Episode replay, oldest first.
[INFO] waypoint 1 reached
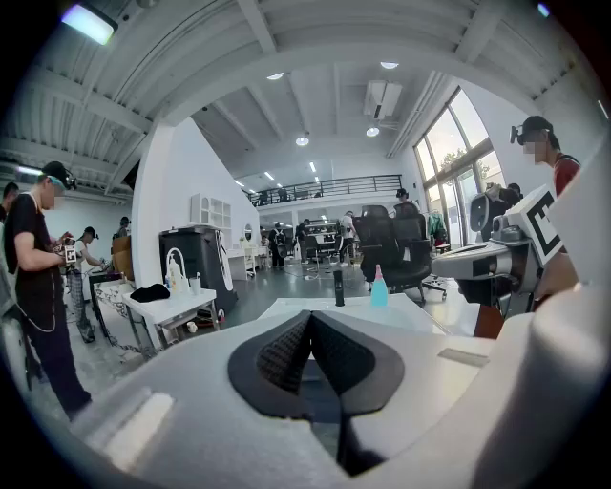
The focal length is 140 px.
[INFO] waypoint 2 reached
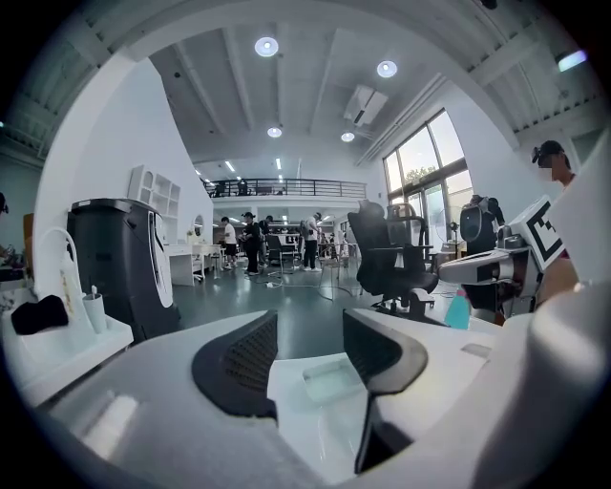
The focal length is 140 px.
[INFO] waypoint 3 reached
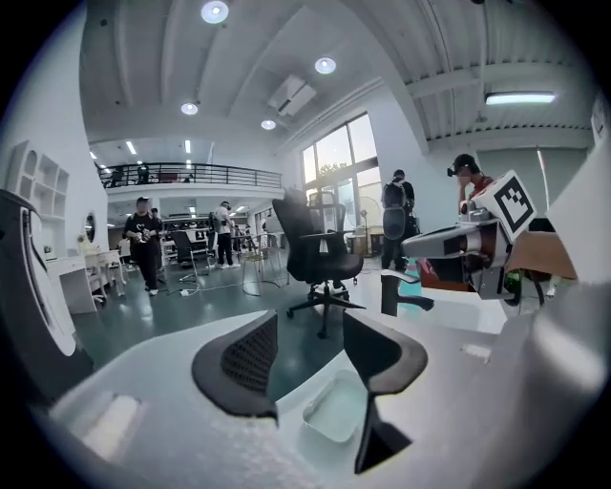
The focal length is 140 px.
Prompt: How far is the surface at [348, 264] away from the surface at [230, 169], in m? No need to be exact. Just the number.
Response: 6.3

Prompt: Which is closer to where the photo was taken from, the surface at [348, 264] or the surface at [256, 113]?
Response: surface at [348, 264]

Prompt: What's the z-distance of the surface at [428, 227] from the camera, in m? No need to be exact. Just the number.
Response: 2.5

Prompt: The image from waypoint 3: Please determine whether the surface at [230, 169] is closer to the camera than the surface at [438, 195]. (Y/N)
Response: N

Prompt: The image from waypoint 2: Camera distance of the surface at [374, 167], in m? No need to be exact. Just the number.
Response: 5.8

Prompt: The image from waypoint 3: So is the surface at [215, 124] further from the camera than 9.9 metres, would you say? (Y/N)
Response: N

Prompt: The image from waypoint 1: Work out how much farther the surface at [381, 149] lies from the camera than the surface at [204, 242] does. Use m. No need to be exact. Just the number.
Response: 4.5

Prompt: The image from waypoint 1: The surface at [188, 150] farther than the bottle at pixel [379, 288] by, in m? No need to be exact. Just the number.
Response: 1.5

